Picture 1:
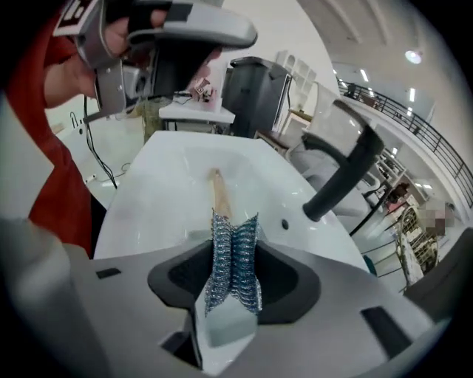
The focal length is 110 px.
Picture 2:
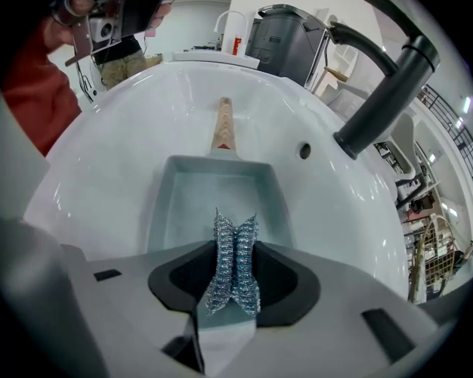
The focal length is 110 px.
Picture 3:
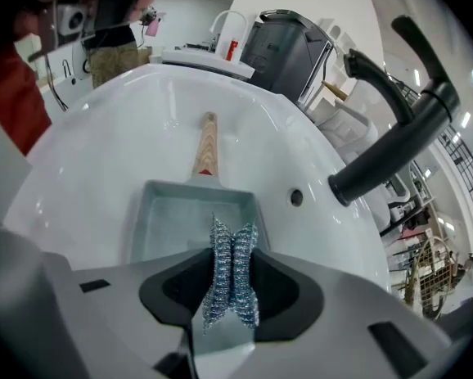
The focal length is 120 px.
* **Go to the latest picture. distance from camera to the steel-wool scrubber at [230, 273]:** 9 cm
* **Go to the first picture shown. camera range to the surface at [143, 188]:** 19 cm
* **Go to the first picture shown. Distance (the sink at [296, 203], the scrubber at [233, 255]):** 18 cm
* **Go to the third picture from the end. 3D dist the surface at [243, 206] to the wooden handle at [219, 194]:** 8 cm
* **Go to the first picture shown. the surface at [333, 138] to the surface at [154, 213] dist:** 89 cm
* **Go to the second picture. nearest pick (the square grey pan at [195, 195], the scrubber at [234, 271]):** The scrubber
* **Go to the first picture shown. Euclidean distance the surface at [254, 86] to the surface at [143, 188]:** 111 cm
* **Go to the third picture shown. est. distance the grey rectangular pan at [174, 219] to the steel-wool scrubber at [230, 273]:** 11 cm
